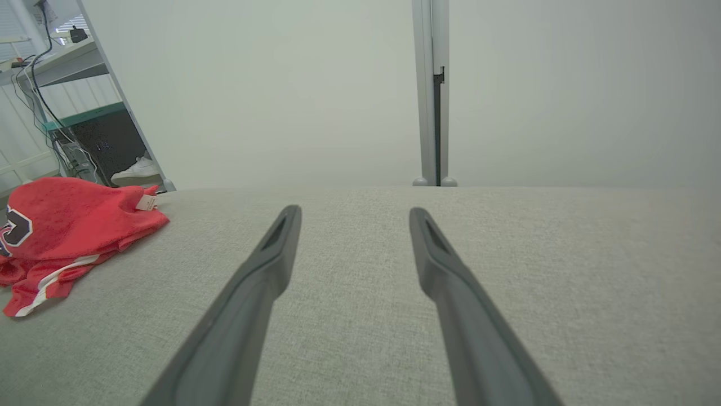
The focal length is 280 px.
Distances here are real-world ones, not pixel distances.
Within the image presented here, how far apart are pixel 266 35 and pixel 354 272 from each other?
630mm

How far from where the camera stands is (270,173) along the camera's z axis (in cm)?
85.0

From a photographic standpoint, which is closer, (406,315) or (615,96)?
(406,315)

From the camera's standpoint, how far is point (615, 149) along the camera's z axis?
1.717ft

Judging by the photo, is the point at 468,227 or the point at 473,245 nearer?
the point at 473,245

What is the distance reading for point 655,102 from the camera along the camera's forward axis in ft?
1.531

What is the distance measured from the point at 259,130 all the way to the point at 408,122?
0.422 meters

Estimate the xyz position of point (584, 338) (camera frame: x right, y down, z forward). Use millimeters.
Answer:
(151, 92, 179)

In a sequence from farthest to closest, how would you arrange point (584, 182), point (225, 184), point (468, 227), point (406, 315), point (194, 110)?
point (225, 184), point (194, 110), point (584, 182), point (468, 227), point (406, 315)

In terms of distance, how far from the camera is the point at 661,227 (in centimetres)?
25.8

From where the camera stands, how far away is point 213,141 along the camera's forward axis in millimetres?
861

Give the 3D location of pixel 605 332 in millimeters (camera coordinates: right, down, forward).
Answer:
(166, 89, 179)

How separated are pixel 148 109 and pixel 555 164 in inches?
46.05

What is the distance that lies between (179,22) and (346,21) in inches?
18.26

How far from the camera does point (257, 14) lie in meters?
0.624

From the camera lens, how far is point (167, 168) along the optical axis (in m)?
1.004

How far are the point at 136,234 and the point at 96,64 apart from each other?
49.29 inches

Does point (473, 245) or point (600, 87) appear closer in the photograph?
point (473, 245)

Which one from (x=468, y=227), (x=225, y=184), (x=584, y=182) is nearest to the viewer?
(x=468, y=227)

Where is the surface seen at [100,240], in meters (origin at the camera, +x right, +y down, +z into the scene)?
(-0.332, 0.052, 0.342)

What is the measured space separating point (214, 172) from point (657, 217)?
1043 mm

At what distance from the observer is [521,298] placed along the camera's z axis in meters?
0.212

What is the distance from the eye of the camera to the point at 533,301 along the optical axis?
0.682 ft
